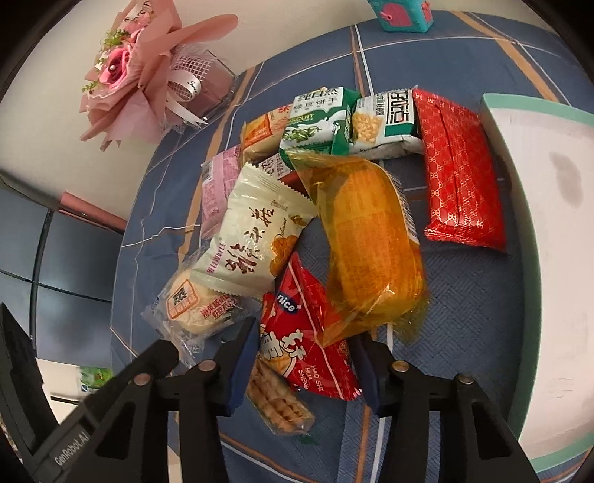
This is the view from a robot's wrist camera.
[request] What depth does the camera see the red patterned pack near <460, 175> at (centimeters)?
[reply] 9.8
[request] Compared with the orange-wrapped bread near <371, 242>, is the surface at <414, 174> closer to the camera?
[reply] nope
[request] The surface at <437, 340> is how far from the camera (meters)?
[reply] 0.104
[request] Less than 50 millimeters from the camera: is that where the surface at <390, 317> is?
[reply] nope
